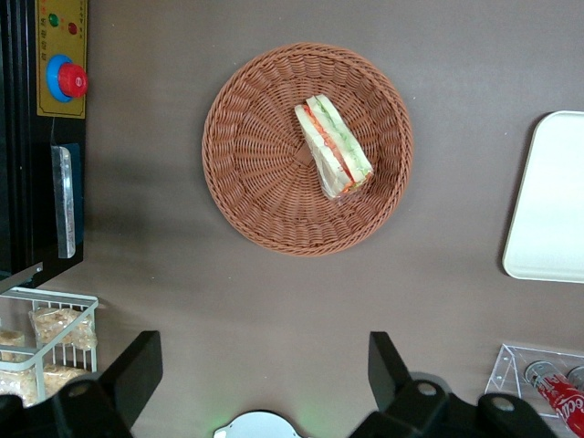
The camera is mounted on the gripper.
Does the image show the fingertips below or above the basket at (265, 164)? Below
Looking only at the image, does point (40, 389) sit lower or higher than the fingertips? Lower
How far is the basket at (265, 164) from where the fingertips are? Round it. Roughly 40 cm
